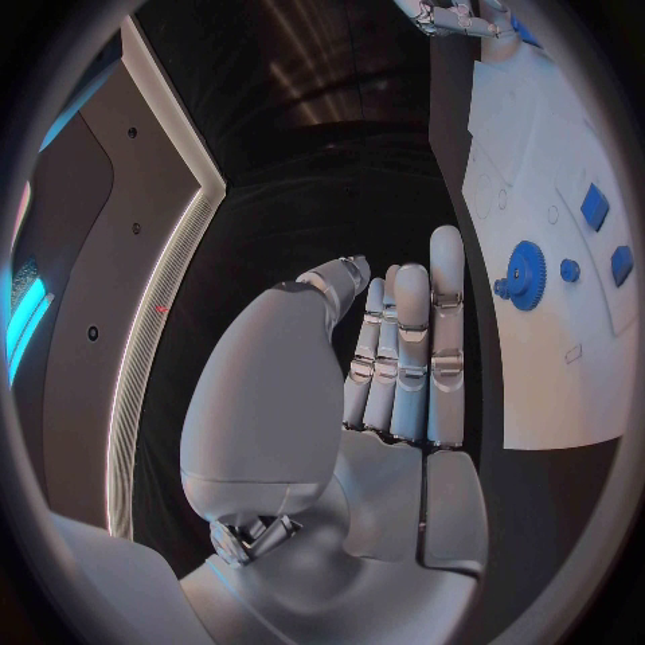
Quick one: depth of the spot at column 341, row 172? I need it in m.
0.992 m
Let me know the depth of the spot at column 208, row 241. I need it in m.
1.250 m
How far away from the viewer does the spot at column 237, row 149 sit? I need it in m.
1.245 m
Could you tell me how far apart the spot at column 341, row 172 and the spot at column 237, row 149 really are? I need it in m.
1.053 m
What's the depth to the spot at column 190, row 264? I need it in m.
1.247 m
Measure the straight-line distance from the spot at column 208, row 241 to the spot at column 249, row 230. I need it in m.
0.464 m
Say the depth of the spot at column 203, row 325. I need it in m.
0.970 m
